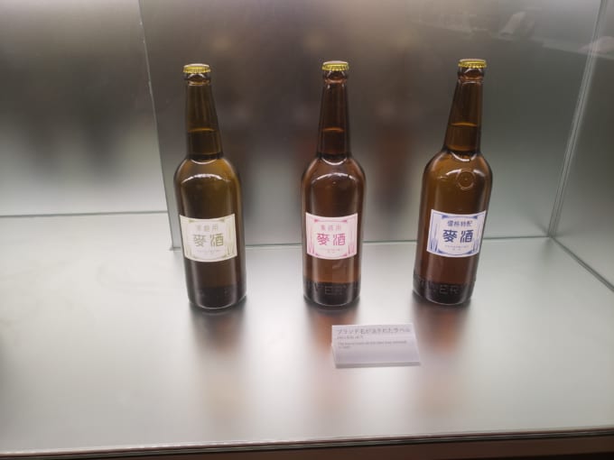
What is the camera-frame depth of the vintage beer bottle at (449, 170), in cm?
55.2
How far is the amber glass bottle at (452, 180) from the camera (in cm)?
55.2
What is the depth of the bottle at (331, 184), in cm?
55.4
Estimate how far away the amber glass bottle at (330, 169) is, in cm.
55.4
